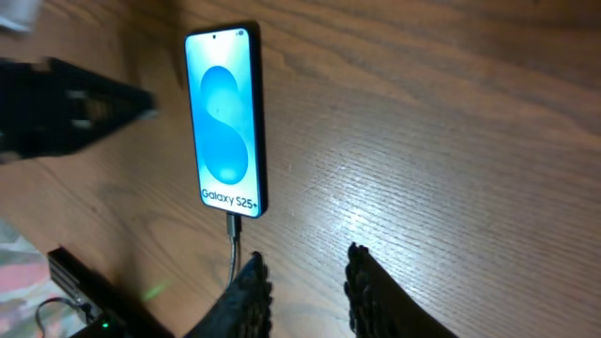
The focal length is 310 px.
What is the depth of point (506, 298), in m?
0.19
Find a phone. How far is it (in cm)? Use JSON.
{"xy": [223, 46], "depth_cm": 23.7}
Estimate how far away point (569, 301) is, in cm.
17.3
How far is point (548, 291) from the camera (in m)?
0.18
